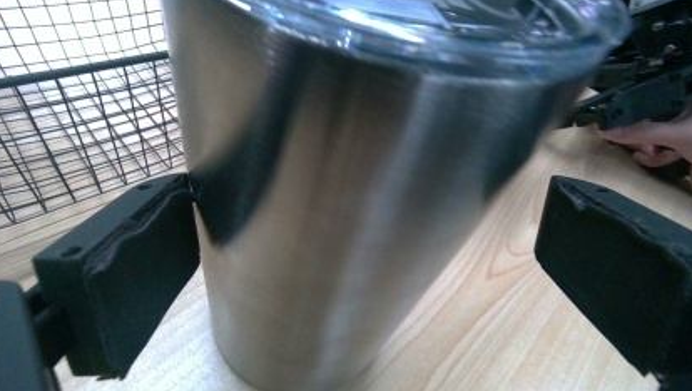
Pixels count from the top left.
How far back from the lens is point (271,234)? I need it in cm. The camera is separated from point (271,234) by 8.2 cm.
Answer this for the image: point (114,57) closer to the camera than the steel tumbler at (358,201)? No
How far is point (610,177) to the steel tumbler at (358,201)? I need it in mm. The 3D distance between point (610,177) and the steel tumbler at (358,201) comes to 352 mm.
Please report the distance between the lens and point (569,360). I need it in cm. Relative to the camera, point (569,360) sits at a depth of 20.1 cm.
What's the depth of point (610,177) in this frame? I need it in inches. Point (610,177) lies at roughly 12.9 in from the camera.
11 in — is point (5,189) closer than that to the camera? Yes
